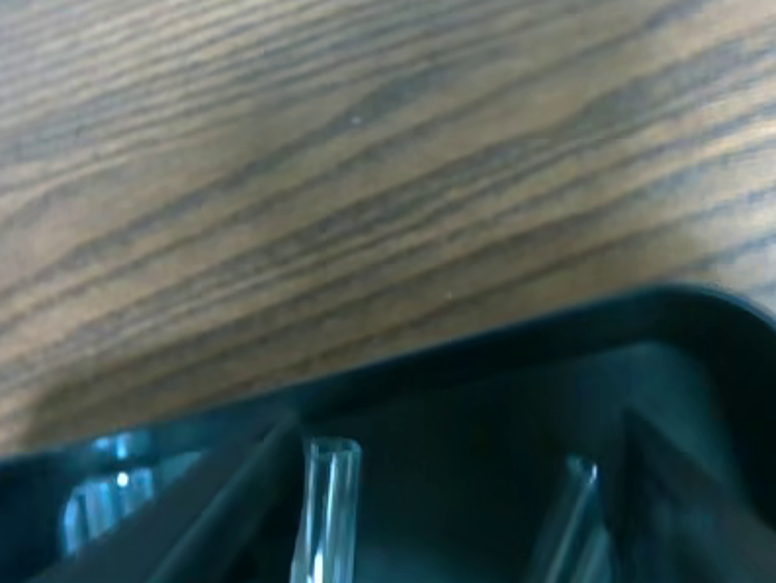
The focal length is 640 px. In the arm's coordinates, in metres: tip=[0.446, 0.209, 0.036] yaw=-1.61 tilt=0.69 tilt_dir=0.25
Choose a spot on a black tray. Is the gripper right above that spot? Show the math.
Black tray: pixel (472, 413)
Spot straight below the gripper: (499, 416)
Error right in the image ≈ -0.006 m
Error up in the image ≈ 0.001 m
Image right, in the arm's axes = (cos(yaw), sin(yaw)) = (cos(-1.61), sin(-1.61)) = (-0.039, -0.999)
Image up, in the arm's axes = (-sin(yaw), cos(yaw)) = (0.999, -0.039)
Move = error right * image right + error up * image up = -0.006 * (-0.039, -0.999) + 0.001 * (0.999, -0.039) = (0.001, 0.006) m
New position = tip + move = (0.446, 0.209) + (0.001, 0.006) = (0.447, 0.215) m
Length of the move = sqrt(0.001^2 + 0.006^2) = 0.006 m
Lined up (within 0.02 m)? 0.006 < 0.02, so yes
